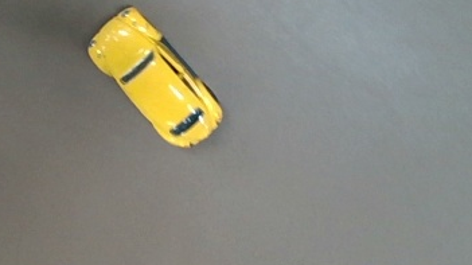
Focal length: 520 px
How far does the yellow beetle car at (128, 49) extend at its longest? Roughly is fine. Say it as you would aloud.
four inches
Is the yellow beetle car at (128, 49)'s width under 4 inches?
yes
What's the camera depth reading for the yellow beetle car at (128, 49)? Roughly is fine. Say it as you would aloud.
thirteen inches
